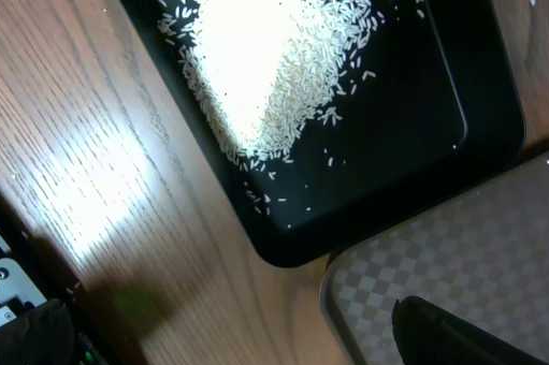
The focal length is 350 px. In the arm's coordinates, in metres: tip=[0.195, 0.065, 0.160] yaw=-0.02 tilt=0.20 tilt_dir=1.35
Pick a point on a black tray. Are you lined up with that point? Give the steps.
Black tray: pixel (429, 134)
Going straight down, the gripper lands at: (220, 187)
Error right in the picture ≈ 0.152 m
Error up in the picture ≈ 0.035 m
Picture right, in the arm's axes = (cos(yaw), sin(yaw)) = (cos(-0.02), sin(-0.02)) = (1.000, -0.020)
Picture up, in the arm's axes = (-sin(yaw), cos(yaw)) = (0.020, 1.000)
Move = error right × picture right + error up × picture up = 0.152 × (1.000, -0.020) + 0.035 × (0.020, 1.000) = (0.153, 0.032) m
Goal = tip + move = (0.195, 0.065) + (0.153, 0.032) = (0.348, 0.097) m
Distance to move = √(0.153² + 0.032²) = 0.156 m
Lined up (within 0.02 m)? 0.156 ≥ 0.02, so no
